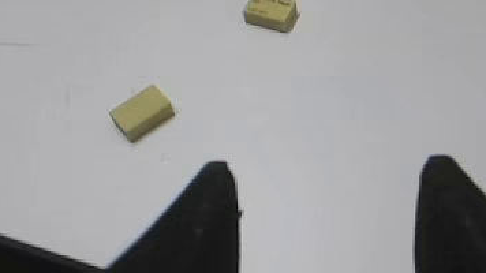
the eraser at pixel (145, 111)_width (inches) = 0.9
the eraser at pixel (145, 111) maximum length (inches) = 1.2
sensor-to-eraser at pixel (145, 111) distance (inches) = 15.6
